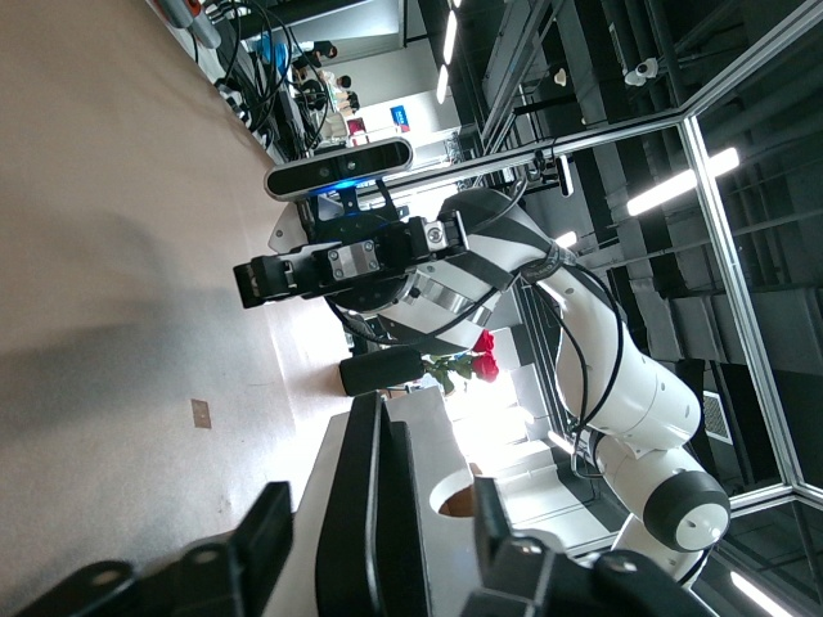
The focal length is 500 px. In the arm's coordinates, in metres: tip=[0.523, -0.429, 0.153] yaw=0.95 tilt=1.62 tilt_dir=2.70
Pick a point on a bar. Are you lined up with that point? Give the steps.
Bar: at (367, 554)
Spot straight below the gripper: (355, 510)
Gap right in the image ≈ 0.009 m
Gap up in the image ≈ -0.017 m
Image right, in the arm's axes = (cos(yaw), sin(yaw)) = (cos(0.95), sin(0.95)) = (0.582, 0.813)
Image up, in the arm's axes = (-sin(yaw), cos(yaw)) = (-0.813, 0.582)
Move = gap right × image right + gap up × image up = 0.009 × (0.582, 0.813) + (-0.017) × (-0.813, 0.582) = (0.019, -0.003) m
Target = tip + move = (0.523, -0.429) + (0.019, -0.003) = (0.542, -0.432) m
Distance to move = √(0.019² + (-0.003)²) = 0.019 m
Lined up (within 0.02 m)? 0.019 < 0.02, so yes
